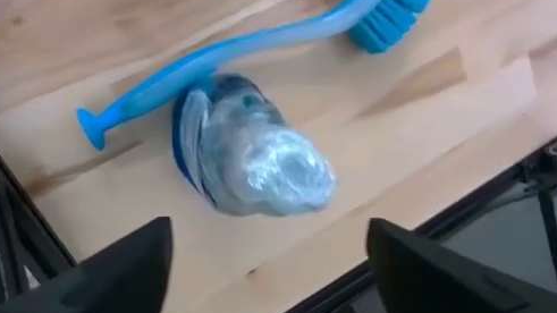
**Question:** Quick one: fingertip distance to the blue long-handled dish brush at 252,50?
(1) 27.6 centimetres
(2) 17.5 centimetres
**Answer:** (2) 17.5 centimetres

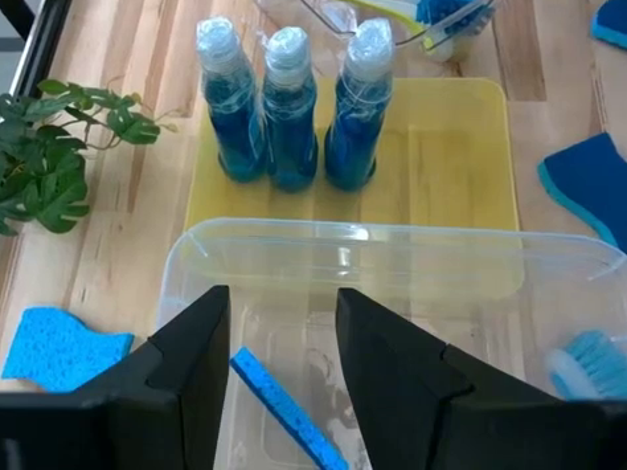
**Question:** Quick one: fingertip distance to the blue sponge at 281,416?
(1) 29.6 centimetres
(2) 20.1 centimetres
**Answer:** (2) 20.1 centimetres

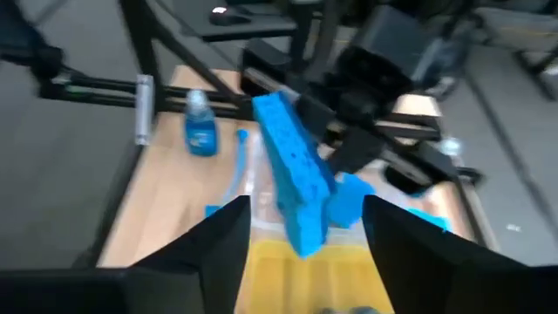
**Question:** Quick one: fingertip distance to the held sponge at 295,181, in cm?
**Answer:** 1.3 centimetres.

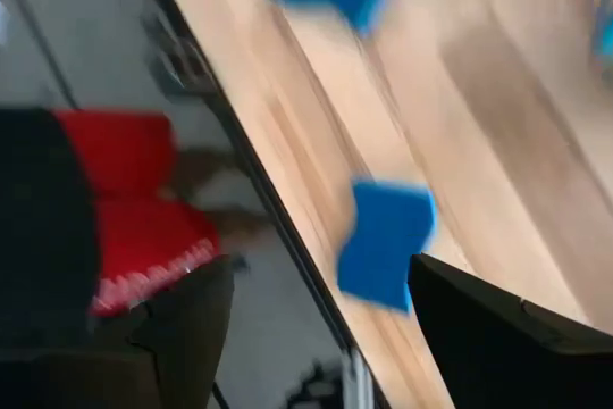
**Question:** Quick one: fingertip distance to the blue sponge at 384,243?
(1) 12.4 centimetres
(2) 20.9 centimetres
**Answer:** (2) 20.9 centimetres

